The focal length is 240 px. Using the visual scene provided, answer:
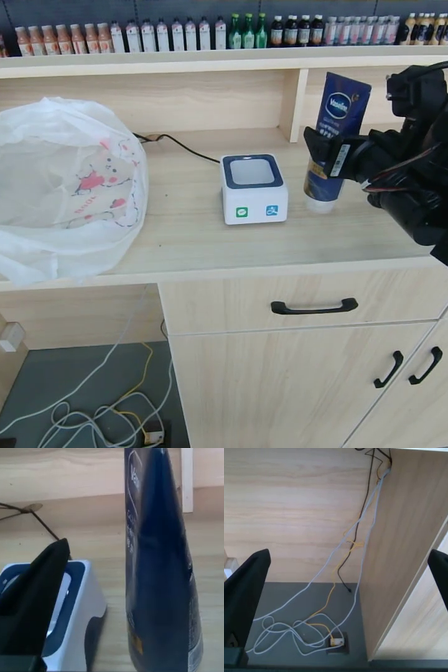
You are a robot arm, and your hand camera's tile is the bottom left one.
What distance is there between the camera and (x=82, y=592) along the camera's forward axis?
8.19 inches

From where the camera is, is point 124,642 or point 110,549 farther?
point 110,549

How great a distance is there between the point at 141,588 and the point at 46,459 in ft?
1.474

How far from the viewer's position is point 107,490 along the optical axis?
494mm

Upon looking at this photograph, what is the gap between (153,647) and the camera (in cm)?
13.2

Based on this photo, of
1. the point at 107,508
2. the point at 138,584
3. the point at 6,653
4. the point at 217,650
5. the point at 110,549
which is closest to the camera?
the point at 6,653

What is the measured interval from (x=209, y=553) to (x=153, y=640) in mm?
214

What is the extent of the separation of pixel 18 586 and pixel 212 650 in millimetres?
186

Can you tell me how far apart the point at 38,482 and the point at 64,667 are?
440 mm

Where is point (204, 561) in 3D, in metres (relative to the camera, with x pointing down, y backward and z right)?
(0.002, -0.296, 0.120)

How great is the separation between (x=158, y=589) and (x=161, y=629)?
0.028m

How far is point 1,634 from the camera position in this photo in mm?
73

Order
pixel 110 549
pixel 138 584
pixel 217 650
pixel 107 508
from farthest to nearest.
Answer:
pixel 107 508 → pixel 110 549 → pixel 217 650 → pixel 138 584

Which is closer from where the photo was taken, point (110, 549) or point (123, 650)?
point (123, 650)

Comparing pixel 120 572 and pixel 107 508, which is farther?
pixel 107 508

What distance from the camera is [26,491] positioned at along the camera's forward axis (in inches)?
21.40

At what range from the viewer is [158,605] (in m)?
0.111

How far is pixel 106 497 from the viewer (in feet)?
1.660

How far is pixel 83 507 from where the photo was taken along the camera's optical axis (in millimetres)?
515

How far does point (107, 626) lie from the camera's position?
253 mm

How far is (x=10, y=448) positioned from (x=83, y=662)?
1.458 feet

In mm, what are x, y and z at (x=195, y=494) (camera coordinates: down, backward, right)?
(-125, -430, 158)

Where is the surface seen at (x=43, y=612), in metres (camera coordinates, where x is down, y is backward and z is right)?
(0.020, -0.094, -0.026)
